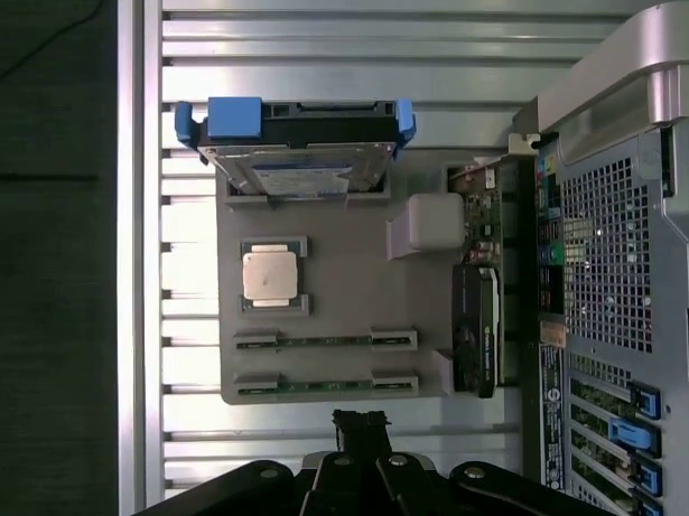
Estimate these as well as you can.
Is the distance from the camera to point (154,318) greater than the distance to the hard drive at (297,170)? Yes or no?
yes
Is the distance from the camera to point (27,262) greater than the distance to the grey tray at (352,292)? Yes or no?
yes
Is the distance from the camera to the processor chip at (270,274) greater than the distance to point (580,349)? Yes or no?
yes
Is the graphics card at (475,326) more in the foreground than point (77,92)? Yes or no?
yes
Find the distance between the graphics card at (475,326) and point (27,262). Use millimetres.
They're about 1315 millimetres apart.
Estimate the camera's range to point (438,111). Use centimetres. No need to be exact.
38 centimetres, roughly.
